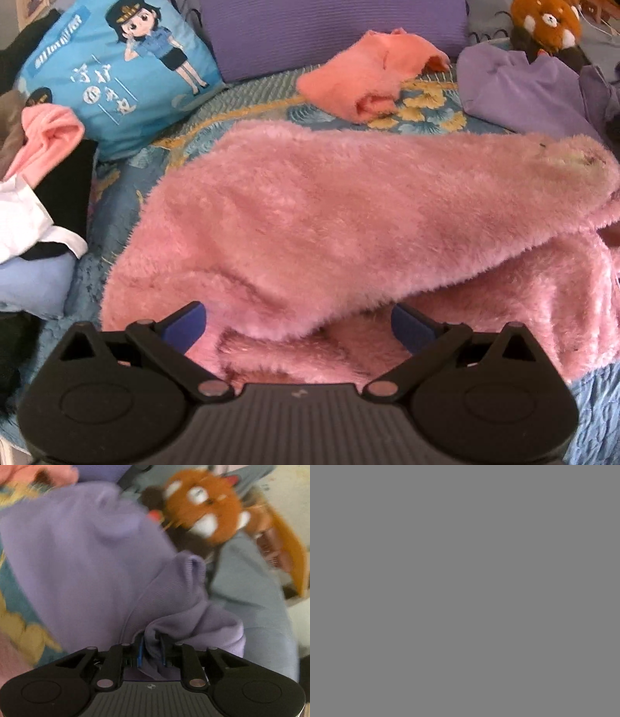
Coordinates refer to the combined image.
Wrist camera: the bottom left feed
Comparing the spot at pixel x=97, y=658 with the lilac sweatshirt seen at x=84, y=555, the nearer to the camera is the spot at pixel x=97, y=658.
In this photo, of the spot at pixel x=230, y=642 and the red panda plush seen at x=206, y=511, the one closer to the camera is the spot at pixel x=230, y=642.
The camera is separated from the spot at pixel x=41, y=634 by 0.116 meters.
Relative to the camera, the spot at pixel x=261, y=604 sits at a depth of 0.189 meters.
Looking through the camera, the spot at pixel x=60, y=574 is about 0.132 meters away.
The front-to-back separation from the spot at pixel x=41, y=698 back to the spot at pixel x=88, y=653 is 0.040 meters.
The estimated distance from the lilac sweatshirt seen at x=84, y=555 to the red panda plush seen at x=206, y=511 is 0.196 meters.
